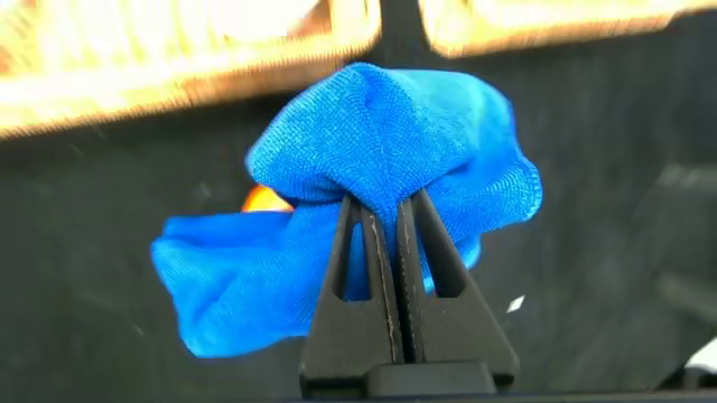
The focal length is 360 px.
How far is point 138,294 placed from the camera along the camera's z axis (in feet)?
0.812

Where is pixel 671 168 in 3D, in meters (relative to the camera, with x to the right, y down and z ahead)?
(0.450, -0.045, 0.503)

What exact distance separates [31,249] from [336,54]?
0.229 m

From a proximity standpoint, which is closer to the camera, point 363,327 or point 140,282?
point 363,327

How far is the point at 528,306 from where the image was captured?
0.391 meters

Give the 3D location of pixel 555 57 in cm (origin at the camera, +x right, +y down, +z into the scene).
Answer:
(23.6, -16.6, 41.6)

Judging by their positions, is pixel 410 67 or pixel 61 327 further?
pixel 410 67

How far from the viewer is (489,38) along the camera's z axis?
13.44 inches

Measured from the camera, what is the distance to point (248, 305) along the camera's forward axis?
4.52 inches

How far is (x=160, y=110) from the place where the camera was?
0.254 meters

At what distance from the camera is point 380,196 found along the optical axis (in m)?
0.101

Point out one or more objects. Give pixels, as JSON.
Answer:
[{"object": "towel", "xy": [381, 123]}]

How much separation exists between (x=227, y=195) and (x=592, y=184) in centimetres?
42.0

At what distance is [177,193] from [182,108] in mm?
61

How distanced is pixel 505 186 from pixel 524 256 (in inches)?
12.52

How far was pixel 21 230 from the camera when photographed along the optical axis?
0.224 meters

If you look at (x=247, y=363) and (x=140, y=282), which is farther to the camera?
(x=247, y=363)

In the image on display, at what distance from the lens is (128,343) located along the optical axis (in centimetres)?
24.5
